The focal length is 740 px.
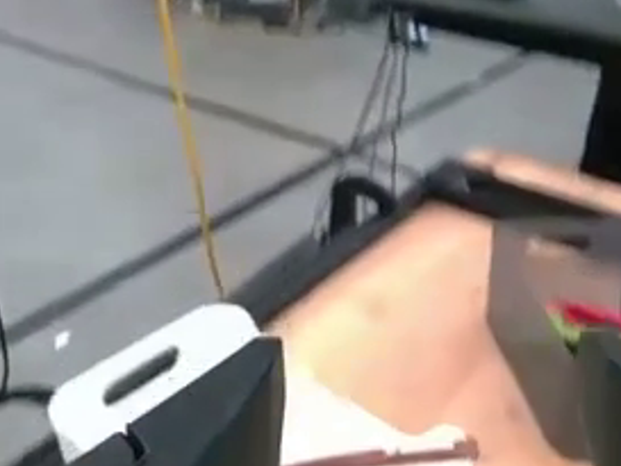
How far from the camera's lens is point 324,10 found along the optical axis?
4941mm

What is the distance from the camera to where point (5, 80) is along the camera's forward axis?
3550 mm

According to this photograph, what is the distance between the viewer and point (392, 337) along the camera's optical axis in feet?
1.916

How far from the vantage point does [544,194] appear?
79.2 centimetres

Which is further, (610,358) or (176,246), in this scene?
(176,246)

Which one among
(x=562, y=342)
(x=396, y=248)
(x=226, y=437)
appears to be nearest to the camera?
(x=226, y=437)

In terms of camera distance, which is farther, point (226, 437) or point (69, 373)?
point (69, 373)

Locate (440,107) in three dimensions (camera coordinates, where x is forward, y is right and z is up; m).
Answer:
(3.430, 0.613, 0.588)

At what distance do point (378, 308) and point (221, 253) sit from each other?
1786 mm

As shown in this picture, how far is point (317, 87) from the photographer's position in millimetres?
3767

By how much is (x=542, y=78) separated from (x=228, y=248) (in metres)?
2.277

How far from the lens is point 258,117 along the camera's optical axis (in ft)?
11.121

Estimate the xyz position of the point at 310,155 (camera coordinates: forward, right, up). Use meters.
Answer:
(3.067, 0.005, 0.321)

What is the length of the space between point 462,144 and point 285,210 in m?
0.887

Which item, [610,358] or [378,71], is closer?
[610,358]

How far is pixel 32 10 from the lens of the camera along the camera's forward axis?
181.79 inches

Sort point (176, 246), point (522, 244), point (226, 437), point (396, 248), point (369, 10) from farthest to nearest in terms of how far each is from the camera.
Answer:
point (369, 10) → point (176, 246) → point (396, 248) → point (522, 244) → point (226, 437)

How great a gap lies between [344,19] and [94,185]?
2810mm

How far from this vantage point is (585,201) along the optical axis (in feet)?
2.566

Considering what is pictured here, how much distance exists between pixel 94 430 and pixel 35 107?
316.4 cm

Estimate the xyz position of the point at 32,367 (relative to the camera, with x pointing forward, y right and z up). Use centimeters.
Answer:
(181.2, -66.4, -32.3)

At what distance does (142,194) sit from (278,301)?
2128 millimetres

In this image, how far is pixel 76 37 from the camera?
4218 mm
